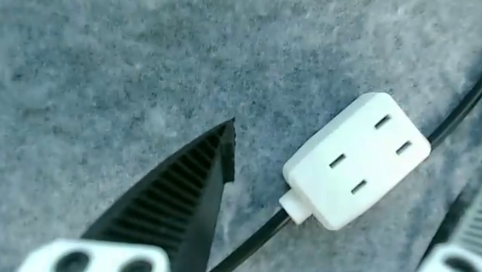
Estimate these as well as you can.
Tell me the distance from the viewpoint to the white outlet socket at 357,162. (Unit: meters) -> 0.138
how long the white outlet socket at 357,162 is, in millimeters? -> 57
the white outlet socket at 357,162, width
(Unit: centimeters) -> 3.4
